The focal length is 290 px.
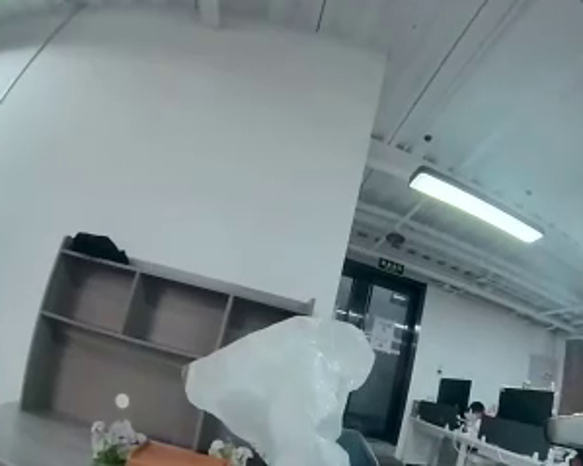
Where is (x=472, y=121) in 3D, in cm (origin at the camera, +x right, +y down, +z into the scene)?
(120.6, -83.3, 186.2)

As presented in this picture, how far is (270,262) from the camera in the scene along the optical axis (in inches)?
43.36

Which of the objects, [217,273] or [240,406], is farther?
[217,273]

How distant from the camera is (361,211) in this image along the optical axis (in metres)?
2.962

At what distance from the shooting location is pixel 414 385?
10.629 feet

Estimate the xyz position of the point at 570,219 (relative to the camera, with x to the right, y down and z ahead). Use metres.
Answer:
(2.545, -0.313, 2.129)

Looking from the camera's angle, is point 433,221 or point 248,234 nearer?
point 248,234

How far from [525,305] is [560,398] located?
6.209 feet

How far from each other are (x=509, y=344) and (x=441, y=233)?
246.6 centimetres

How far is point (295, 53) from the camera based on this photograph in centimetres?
157.8

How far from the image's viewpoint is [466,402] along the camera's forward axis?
2.378m

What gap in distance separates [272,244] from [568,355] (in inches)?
221.22

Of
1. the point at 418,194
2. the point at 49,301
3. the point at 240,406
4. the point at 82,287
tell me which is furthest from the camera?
the point at 418,194

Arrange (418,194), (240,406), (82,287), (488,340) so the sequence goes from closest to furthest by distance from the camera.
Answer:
1. (240,406)
2. (82,287)
3. (418,194)
4. (488,340)

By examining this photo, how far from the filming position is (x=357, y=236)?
362.9 centimetres

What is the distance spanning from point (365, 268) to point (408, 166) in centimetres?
205.5

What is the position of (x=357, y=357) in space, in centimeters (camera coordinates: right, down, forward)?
(2.8, 5.2, 11.4)

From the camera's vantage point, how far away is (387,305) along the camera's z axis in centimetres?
387.9

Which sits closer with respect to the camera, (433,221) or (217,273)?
(217,273)

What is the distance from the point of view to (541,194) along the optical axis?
208.6cm

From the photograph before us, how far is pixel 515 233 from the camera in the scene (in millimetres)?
1986

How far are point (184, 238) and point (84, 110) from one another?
892 millimetres

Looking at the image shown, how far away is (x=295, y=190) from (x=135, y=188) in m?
0.641
